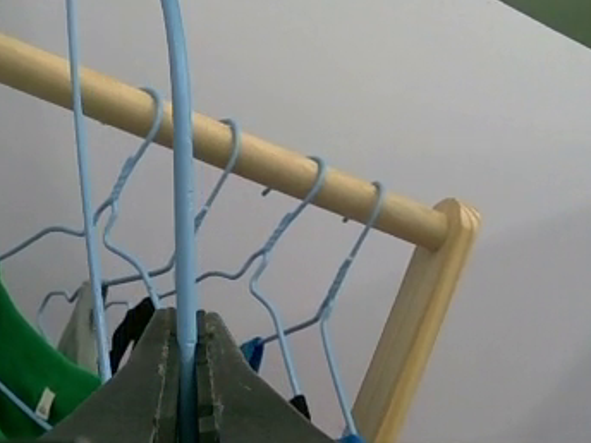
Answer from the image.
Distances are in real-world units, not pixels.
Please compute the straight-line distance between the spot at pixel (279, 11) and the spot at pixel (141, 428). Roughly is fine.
approx 77 centimetres
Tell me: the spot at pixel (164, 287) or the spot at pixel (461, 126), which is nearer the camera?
It's the spot at pixel (164, 287).
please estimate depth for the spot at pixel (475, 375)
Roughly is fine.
The spot at pixel (475, 375) sits about 91 centimetres away.
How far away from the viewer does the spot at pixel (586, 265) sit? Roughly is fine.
It's roughly 98 centimetres from the lens.
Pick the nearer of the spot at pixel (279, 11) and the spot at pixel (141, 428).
The closer one is the spot at pixel (141, 428).
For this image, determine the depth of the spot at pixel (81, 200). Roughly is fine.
Its depth is about 72 centimetres.
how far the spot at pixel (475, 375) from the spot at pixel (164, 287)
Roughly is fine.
About 44 centimetres apart.
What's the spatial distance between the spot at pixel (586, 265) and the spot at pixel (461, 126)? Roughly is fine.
~27 centimetres
